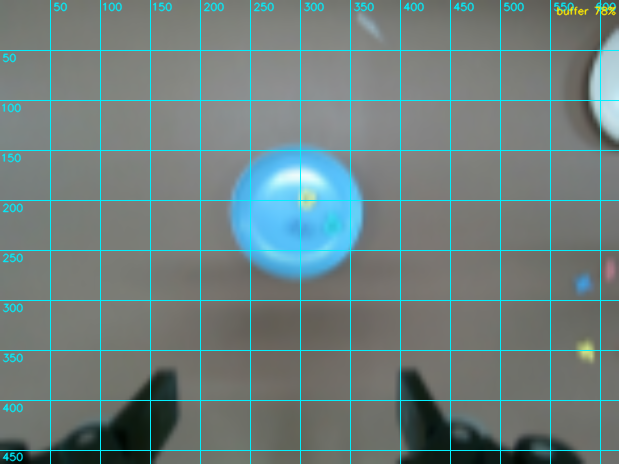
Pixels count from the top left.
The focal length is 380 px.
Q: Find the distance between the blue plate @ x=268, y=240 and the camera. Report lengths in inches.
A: The camera is 22.9 in from the blue plate @ x=268, y=240.
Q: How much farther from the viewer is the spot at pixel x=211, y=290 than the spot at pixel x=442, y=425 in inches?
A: 19.2 in farther.
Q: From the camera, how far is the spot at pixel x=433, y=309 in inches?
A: Somewhere near 24.3 in.
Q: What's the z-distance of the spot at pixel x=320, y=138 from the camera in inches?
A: The camera is 22.4 in from the spot at pixel x=320, y=138.
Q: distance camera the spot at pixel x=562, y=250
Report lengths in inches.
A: Roughly 24.2 in from the viewpoint.
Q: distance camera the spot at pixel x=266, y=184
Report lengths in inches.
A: It's about 22.4 in away.
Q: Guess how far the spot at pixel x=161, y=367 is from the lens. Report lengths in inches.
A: About 24.2 in from the camera.
